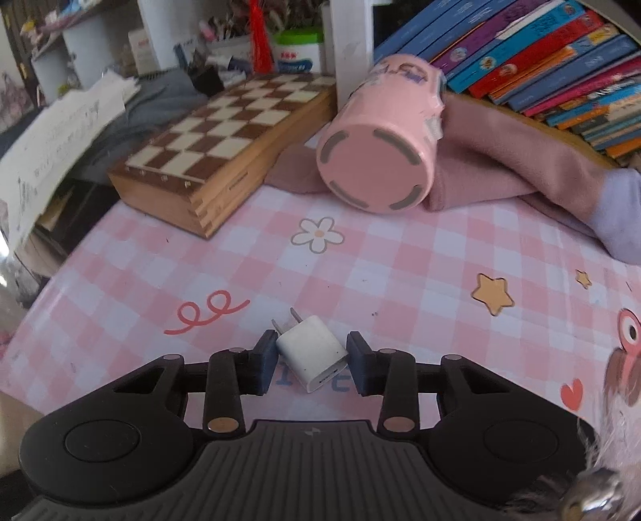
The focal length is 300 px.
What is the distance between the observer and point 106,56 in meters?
0.56

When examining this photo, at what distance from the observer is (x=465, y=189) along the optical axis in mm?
226

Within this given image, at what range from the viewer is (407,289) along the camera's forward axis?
0.637 feet

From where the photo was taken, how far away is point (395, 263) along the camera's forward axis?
20.7cm

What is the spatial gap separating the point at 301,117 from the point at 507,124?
0.690 ft

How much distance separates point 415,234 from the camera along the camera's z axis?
0.22 meters

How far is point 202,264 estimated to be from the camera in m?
0.22

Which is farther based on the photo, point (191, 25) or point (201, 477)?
point (191, 25)

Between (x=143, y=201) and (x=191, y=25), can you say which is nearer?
(x=143, y=201)

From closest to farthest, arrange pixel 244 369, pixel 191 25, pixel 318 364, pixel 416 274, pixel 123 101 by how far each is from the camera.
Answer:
pixel 244 369, pixel 318 364, pixel 416 274, pixel 123 101, pixel 191 25

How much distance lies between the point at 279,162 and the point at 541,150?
25.4cm

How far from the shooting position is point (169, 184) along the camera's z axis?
0.21 meters

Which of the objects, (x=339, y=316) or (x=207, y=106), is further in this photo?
(x=207, y=106)

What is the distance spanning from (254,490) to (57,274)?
12.90 inches

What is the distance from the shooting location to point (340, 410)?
15.2cm

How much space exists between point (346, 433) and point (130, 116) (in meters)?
0.38

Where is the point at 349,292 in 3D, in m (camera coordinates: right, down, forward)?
(0.026, 0.016, 0.197)

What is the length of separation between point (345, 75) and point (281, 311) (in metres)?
0.27

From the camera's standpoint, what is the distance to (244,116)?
272 mm

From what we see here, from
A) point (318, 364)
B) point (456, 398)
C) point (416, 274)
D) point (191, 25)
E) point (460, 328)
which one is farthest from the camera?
point (191, 25)

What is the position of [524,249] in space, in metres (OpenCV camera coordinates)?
(0.179, -0.015, 0.204)

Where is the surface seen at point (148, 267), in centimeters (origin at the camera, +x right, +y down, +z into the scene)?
(-13.6, 0.0, 22.6)

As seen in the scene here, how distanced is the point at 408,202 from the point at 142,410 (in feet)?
0.68
